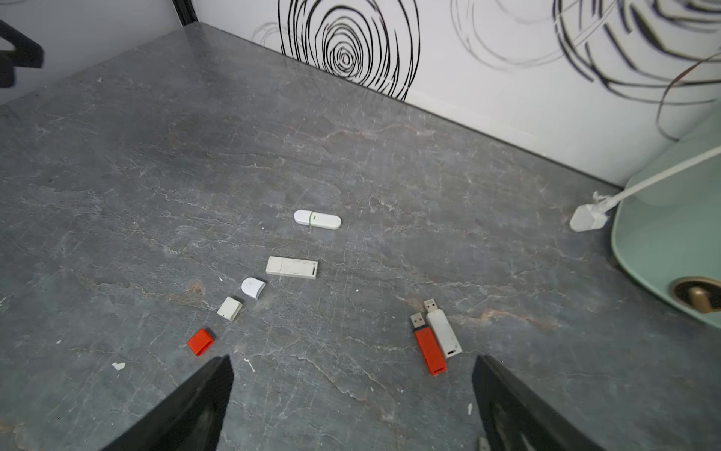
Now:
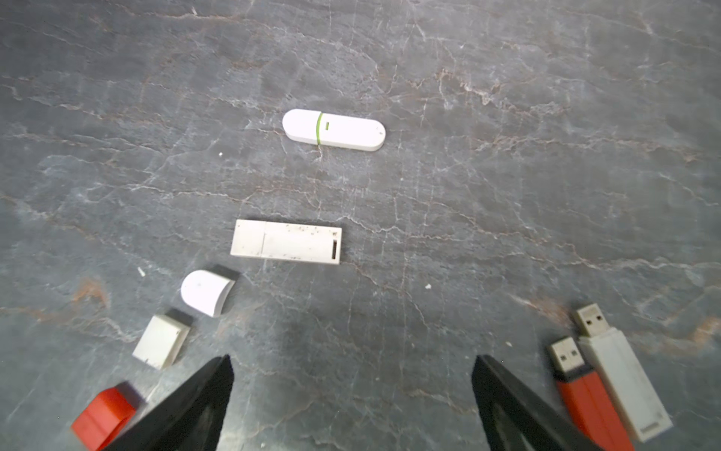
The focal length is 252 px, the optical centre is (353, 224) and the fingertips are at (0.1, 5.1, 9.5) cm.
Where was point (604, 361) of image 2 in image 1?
[432, 323]
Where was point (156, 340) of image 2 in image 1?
[228, 306]
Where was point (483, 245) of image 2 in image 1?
[384, 273]
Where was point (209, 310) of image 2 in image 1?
[254, 295]
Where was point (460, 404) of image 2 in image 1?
[368, 343]
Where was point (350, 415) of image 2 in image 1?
[315, 346]
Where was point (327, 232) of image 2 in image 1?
[311, 263]
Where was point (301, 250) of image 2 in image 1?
[298, 270]
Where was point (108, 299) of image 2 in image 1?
[204, 291]
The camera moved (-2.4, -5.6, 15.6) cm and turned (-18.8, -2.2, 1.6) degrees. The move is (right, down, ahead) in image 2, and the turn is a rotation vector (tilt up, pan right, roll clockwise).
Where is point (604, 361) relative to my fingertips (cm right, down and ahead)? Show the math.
Match in image 1: (432, 323)
Lens distortion: small
Without the rotation = (432, 323) rotated by (18.8, 2.2, -1.6) degrees = (439, 234)
Parallax in x = 439 − 604 = -165 px
Pixels from centre = 439 − 353 = 86 px
Depth = (focal length × move right − pixels from centre × move ahead) / parallax = (252 × (-2.4) − 86 × 15.6) / (-165) = (-604.8 − 1341.6) / (-165) = -1946.4 / (-165) = 11.8 cm
Right of the camera ≈ 11.8 cm
Down from the camera ≈ 6.0 cm
Offset = (right, down, depth) − fingertips = (11.8, 6.0, 11.8) − (0.1, 5.1, 9.5) = (11.7, 0.9, 2.3) cm
Would closing now pinch that exact spot? no
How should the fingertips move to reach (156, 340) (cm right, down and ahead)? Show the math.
Match in image 1: (228, 306)
Lens distortion: small
Without the rotation = (228, 306) rotated by (18.8, 2.2, -1.6) degrees = (247, 223)
Parallax in y = 223 − 340 = -117 px
Pixels from centre = 223 − 224 = -1 px
Depth = (focal length × move down − pixels from centre × move ahead) / parallax = (252 × (-5.6) − (-1) × 15.6) / (-117) = (-1411.2 − (-15.6)) / (-117) = -1395.6 / (-117) = 11.9 cm
Right of the camera ≈ -9.3 cm
Down from the camera ≈ 5.1 cm
Offset = (right, down, depth) − fingertips = (-9.3, 5.1, 11.9) − (0.1, 5.1, 9.5) = (-9.4, 0.0, 2.4) cm
Would closing now pinch that exact spot? no
